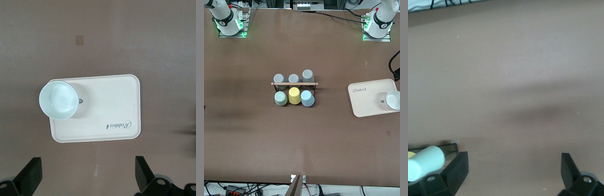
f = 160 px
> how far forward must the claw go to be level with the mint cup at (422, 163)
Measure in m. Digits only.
0.23
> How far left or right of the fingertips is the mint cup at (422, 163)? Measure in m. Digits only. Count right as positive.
-0.26
